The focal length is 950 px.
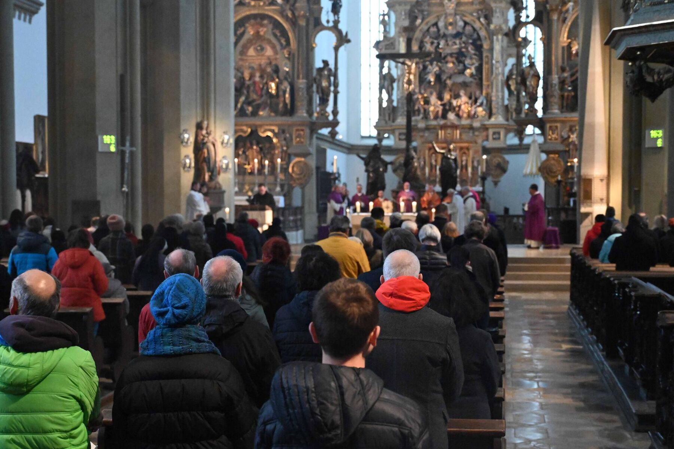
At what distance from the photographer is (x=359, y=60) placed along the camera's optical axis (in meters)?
42.2

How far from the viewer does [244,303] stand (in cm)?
542

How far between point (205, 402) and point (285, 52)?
2810cm

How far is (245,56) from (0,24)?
15794 mm

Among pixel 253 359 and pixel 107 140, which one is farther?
pixel 107 140

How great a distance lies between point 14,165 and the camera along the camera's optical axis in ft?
52.9

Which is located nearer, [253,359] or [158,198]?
[253,359]

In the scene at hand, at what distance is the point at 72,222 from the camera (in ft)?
50.9

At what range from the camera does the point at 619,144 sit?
1820 cm

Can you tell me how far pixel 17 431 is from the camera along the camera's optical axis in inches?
142

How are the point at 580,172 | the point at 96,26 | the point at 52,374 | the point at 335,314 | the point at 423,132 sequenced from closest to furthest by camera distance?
the point at 335,314 < the point at 52,374 < the point at 96,26 < the point at 580,172 < the point at 423,132

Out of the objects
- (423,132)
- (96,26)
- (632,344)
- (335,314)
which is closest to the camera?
(335,314)

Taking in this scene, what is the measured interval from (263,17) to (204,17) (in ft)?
30.1

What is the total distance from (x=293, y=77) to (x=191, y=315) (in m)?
27.6

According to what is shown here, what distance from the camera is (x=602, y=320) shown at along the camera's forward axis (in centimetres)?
1004

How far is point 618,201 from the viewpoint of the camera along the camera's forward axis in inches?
701

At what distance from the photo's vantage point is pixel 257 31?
31047 millimetres

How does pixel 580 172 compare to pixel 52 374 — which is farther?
pixel 580 172

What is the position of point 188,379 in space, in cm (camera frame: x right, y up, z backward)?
(-55, -58, -353)

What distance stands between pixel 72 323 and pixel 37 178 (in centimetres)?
1408

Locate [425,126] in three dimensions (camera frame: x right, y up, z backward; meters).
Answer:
(3.38, 3.74, -36.19)

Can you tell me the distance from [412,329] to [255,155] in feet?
90.3

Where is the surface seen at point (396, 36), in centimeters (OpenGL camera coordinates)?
(237, 745, -3769)
